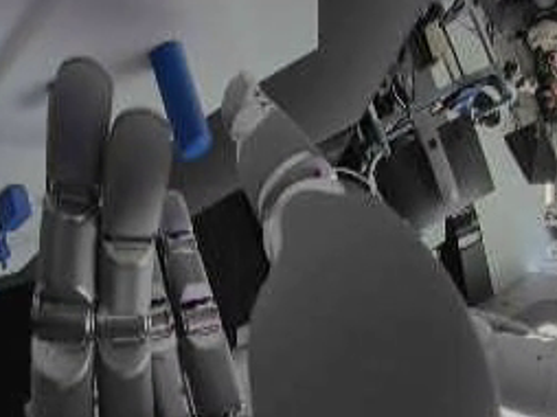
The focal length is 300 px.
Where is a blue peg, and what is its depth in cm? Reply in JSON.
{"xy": [178, 97], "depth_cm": 11.6}
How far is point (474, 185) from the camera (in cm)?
104.4
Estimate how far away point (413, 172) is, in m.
1.12
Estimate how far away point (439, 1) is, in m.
0.87
